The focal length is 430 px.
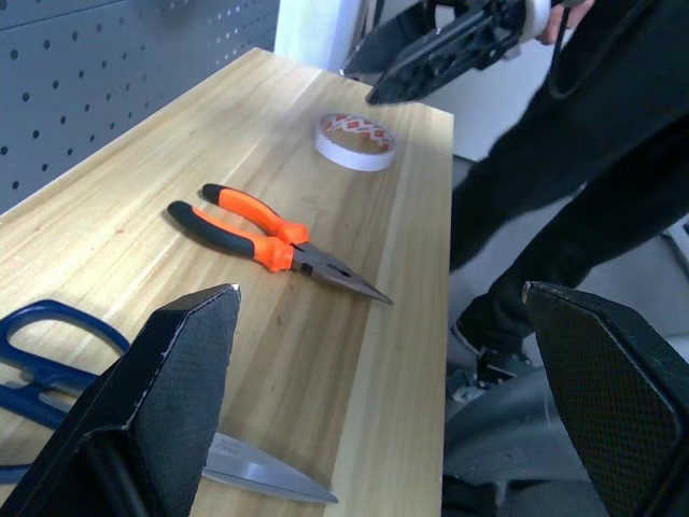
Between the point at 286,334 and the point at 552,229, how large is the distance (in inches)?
31.45

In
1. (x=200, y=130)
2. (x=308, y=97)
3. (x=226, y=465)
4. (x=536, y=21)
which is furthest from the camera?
(x=308, y=97)

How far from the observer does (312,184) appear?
35.7 centimetres

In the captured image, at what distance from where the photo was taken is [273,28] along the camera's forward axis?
2.090 feet

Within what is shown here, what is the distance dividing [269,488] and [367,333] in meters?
0.10

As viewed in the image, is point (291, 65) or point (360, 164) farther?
point (291, 65)

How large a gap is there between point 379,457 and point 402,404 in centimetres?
3.2

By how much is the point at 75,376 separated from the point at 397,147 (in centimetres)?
37.0

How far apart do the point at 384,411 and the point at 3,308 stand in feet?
0.64

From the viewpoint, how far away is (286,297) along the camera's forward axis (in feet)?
0.83

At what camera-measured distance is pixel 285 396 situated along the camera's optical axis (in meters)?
0.21

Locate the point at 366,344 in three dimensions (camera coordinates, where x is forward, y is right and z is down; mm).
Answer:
(244, 13, 48)

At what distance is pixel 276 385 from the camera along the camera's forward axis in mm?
211

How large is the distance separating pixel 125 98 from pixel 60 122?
2.78 inches

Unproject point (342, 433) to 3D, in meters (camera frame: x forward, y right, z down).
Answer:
(0.202, -0.001, 0.083)

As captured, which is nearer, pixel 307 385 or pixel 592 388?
pixel 592 388

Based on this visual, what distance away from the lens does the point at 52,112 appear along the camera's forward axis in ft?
0.89

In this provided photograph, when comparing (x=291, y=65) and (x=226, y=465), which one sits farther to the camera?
(x=291, y=65)

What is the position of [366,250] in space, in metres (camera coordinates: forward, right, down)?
(0.308, 0.016, -0.007)

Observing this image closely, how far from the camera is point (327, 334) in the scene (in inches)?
9.53

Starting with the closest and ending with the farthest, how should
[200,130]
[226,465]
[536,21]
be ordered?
[226,465] → [536,21] → [200,130]

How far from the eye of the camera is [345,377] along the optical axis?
0.736 feet

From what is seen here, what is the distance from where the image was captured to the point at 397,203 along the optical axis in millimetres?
370
